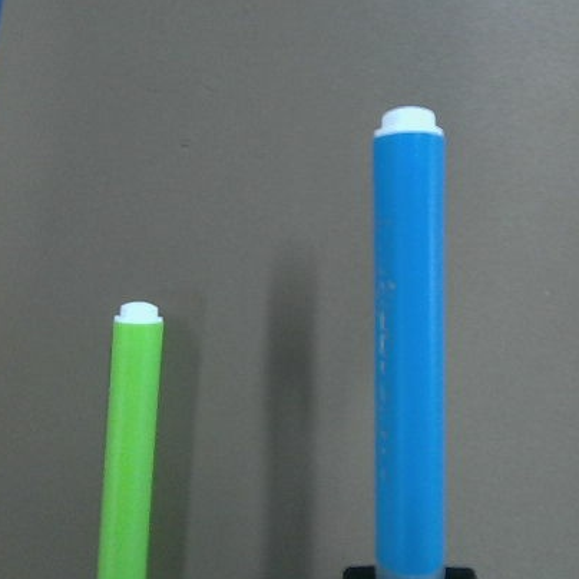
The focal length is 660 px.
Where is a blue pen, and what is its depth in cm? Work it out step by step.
Position in the image: (410, 139)
Opposite edges: (376, 348), (442, 348)
Size in the image = 442 − 376 = 66 px
True size ≈ 1.4 cm
Distance = focal length × true size ÷ size in the image = 660 × 1.4 ÷ 66 = 14.0 cm
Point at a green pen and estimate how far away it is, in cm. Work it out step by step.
Position in the image: (126, 476)
Opposite edges: (107, 446), (154, 449)
Size in the image = √((154 − 107)² + (449 − 446)²) = 47 px
True size ≈ 1.5 cm
Distance = focal length × true size ÷ size in the image = 660 × 1.5 ÷ 47 = 21.1 cm
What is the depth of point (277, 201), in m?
0.227
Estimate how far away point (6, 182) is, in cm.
22.6
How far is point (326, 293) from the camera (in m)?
0.226
